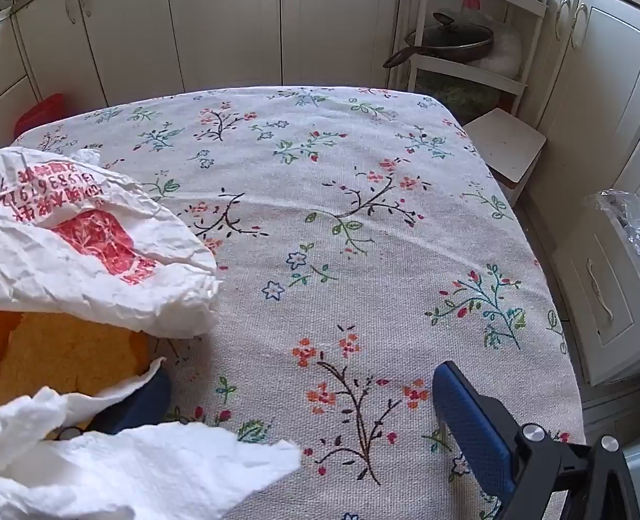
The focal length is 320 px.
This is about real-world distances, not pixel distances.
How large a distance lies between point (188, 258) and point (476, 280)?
13.1 centimetres

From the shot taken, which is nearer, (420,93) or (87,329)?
(87,329)

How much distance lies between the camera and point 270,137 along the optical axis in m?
0.21

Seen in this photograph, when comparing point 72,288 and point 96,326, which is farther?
point 96,326

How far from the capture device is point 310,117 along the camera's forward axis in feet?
0.73

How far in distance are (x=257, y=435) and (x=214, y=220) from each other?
0.11 metres

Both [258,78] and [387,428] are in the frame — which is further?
[258,78]

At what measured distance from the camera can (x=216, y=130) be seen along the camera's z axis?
0.21 meters

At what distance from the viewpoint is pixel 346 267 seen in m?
0.14

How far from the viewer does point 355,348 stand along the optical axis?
0.12m

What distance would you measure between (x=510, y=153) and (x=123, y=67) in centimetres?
127.7

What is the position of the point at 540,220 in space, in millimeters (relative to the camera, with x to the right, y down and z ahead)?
(600, -117, 708)

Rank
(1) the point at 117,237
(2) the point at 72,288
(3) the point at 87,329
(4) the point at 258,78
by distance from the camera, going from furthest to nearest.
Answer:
(4) the point at 258,78, (1) the point at 117,237, (3) the point at 87,329, (2) the point at 72,288

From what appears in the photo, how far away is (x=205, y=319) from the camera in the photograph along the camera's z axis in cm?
10.2

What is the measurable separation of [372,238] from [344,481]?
0.11 metres

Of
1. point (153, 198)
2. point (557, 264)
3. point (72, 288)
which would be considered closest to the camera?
point (72, 288)

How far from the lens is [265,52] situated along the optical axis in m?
0.89

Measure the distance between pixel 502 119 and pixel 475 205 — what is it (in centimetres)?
69.9

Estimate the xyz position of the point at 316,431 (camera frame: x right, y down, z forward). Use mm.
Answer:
(-1, 59, 98)

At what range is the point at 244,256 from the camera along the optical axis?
14.4 centimetres

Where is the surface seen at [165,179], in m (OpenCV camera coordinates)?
(-0.096, -0.052, 0.179)

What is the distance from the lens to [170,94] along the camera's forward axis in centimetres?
100.0

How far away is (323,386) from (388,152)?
6.08 inches
